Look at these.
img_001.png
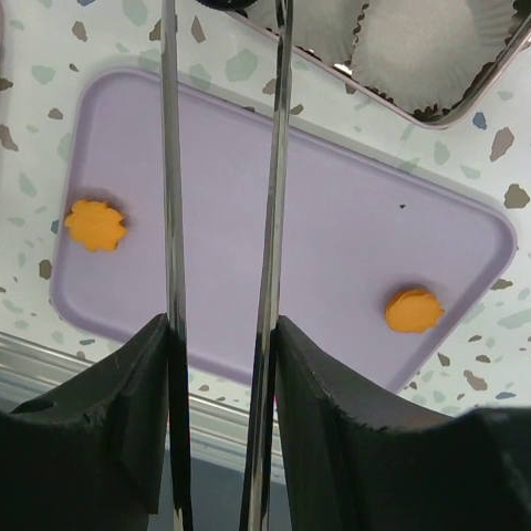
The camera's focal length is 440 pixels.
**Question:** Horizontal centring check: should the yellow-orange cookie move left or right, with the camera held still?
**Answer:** right

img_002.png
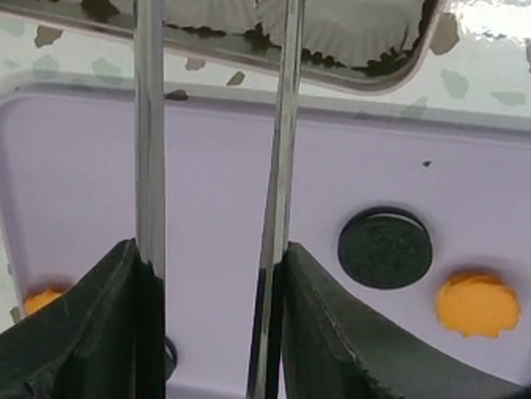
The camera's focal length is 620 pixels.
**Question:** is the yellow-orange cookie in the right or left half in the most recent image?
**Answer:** right

